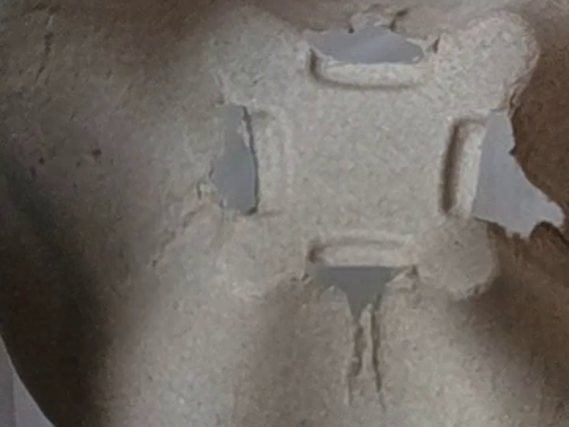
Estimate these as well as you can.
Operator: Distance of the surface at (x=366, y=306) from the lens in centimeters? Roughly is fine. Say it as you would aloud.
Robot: Ten centimetres.
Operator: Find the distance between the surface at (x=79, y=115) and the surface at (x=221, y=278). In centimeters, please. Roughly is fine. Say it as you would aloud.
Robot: Four centimetres.
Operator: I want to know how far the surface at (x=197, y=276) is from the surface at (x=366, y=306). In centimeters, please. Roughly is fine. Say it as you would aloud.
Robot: Three centimetres.
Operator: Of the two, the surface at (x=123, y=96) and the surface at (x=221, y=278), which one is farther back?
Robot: The surface at (x=221, y=278).
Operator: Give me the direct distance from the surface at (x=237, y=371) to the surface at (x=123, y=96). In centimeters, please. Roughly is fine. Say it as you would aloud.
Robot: Five centimetres.
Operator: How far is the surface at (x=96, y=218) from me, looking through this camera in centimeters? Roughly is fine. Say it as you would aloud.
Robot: Eight centimetres.
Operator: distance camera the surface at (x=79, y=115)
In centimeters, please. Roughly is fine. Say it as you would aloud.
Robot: Seven centimetres.
